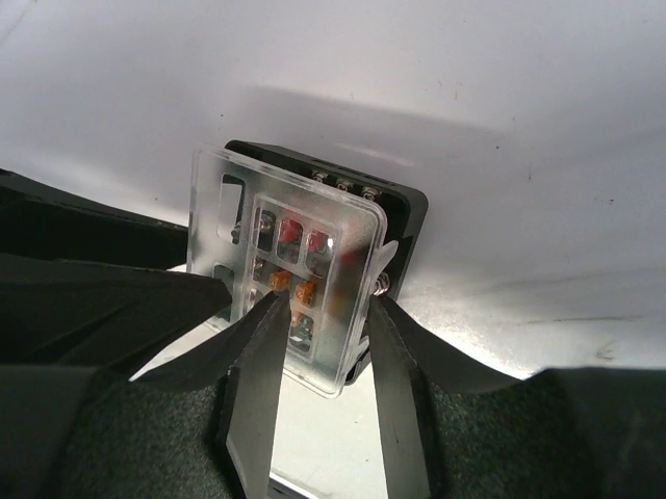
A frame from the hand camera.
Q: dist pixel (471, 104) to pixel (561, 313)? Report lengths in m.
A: 0.091
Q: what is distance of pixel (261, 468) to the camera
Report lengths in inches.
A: 4.0
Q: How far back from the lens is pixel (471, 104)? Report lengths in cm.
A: 16.4
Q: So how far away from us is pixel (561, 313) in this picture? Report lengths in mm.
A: 163
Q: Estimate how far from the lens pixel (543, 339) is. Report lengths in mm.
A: 167
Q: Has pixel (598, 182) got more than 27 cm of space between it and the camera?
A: No.
